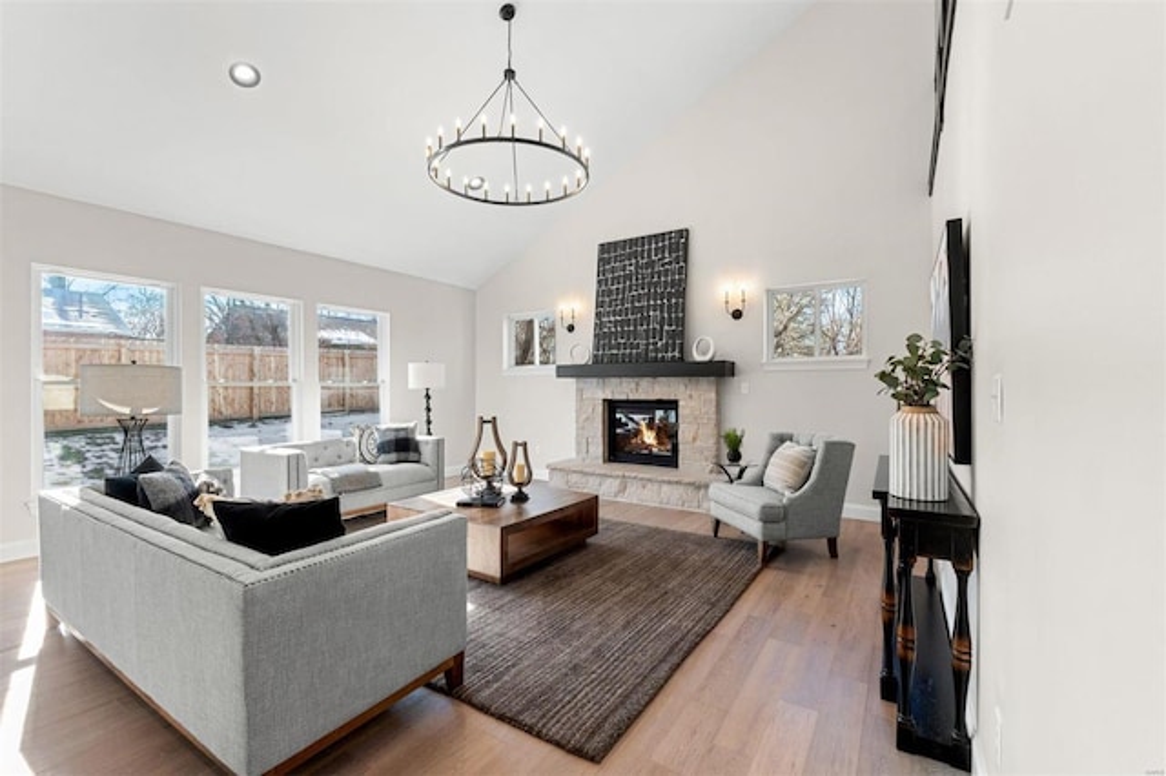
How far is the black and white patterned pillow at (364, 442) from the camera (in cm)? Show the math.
Edge pixels: (364, 426), (367, 463)
Actual size ≈ 38.3 cm
Apparent size = √((367 − 364)² + (463 − 426)²) = 37 px
Focal length ≈ 520 px
Distance = focal length × actual size ÷ apparent size = 520 × 38.3 ÷ 37 = 538.3 cm
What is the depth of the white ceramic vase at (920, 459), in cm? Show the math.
Edge pixels: (919, 406), (919, 502)
Actual size ≈ 36.1 cm
Apparent size = 502 − 406 = 96 px
Distance = focal length × actual size ÷ apparent size = 520 × 36.1 ÷ 96 = 195.5 cm
